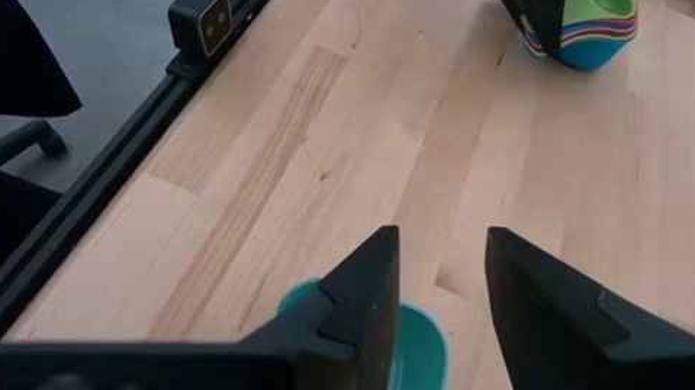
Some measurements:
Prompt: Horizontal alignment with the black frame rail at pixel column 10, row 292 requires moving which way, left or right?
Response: left

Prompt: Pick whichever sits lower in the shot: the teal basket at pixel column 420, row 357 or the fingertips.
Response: the teal basket at pixel column 420, row 357

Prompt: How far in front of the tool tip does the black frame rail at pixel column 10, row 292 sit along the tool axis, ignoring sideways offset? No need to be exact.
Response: 0.15 m

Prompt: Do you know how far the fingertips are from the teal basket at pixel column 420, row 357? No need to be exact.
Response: 0.21 m

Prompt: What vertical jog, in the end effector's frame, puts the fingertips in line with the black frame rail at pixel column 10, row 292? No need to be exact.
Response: down 0.13 m

